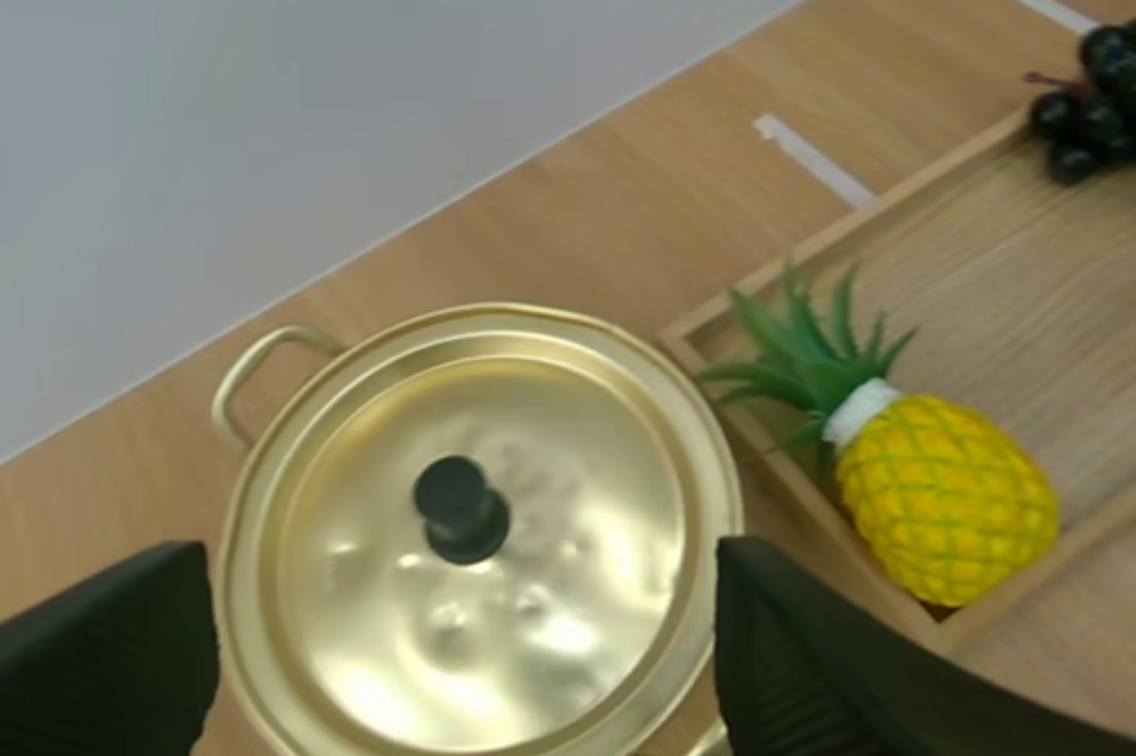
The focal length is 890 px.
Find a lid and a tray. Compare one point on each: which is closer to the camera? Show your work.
Lid: pixel (465, 584), depth ≈ 27.2 cm
Tray: pixel (1089, 313), depth ≈ 36.0 cm
Comparison: 27.2 < 36.0
Answer: lid
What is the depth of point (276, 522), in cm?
30.2
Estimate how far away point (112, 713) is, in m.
0.090
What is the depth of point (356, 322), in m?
0.436
